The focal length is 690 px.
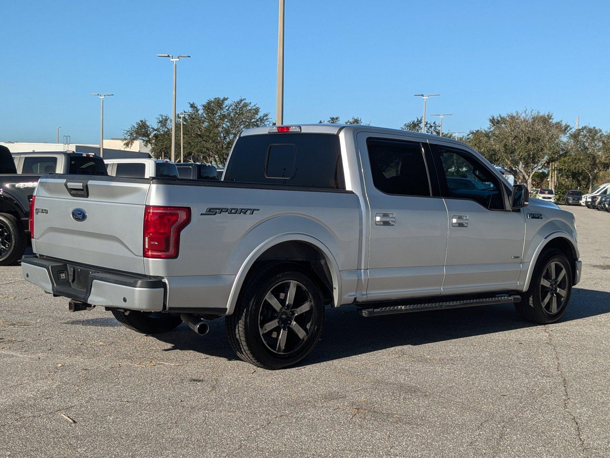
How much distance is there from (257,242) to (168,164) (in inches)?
582

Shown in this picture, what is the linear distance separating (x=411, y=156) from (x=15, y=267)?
25.3ft

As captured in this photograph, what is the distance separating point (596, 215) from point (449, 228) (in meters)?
37.4

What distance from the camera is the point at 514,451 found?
4.00 meters

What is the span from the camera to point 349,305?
28.7 feet

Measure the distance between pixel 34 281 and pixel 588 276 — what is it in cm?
969

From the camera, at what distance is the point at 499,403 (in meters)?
4.85

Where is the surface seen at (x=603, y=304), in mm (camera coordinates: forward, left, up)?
(9266, -4021, -1015)

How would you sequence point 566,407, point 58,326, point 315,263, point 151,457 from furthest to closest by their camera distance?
point 58,326 → point 315,263 → point 566,407 → point 151,457

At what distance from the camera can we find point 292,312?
18.3 ft

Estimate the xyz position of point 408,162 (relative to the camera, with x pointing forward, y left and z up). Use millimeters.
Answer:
(6508, -976, 626)

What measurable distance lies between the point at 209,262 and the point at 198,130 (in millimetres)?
58793

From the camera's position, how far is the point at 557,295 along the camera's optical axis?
783cm

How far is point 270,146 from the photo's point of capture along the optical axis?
265 inches

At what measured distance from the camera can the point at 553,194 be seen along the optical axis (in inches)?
2211

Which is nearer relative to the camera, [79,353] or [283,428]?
[283,428]

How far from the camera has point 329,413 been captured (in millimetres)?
4527

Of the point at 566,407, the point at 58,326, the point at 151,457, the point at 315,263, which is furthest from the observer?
the point at 58,326

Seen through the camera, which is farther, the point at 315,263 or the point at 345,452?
the point at 315,263

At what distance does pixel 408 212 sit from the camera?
6.24 meters

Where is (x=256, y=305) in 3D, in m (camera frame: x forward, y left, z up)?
(5.30, 0.38, -0.59)

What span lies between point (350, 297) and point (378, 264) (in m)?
0.40

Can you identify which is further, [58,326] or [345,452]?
[58,326]
